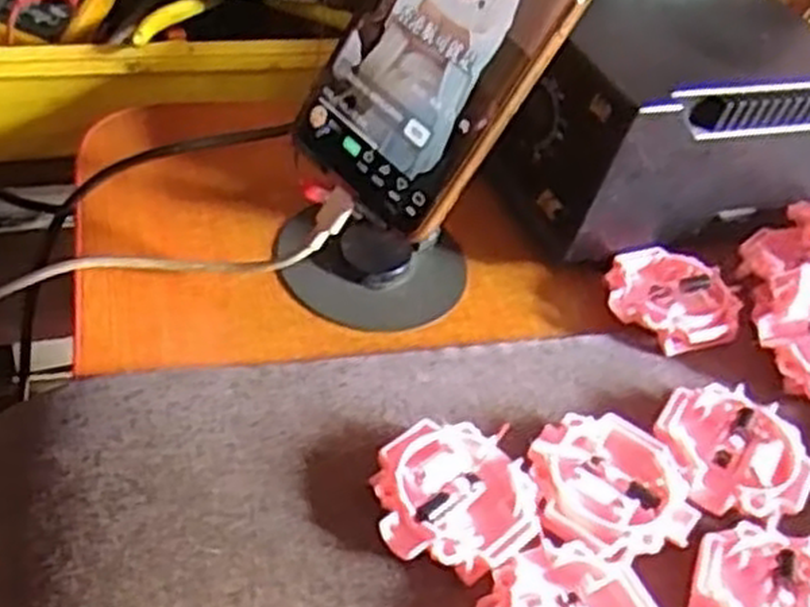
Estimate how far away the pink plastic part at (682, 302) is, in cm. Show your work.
Edge pixels: (607, 304), (743, 304)
Real span ≈ 5.8 cm
Apparent span = 743 − 607 = 136 px
Focal length ≈ 900 px
Distance from the camera = focal length × real span ÷ apparent span = 900 × 5.8 ÷ 136 = 38.4 cm
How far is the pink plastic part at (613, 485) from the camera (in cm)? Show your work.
Edge pixels: (534, 483), (688, 483)
Real span ≈ 5.3 cm
Apparent span = 688 − 534 = 154 px
Distance from the camera = focal length × real span ÷ apparent span = 900 × 5.3 ÷ 154 = 31.0 cm
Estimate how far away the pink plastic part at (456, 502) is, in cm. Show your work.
Edge pixels: (372, 491), (536, 491)
Real span ≈ 5.5 cm
Apparent span = 536 − 372 = 164 px
Distance from the camera = focal length × real span ÷ apparent span = 900 × 5.5 ÷ 164 = 30.2 cm
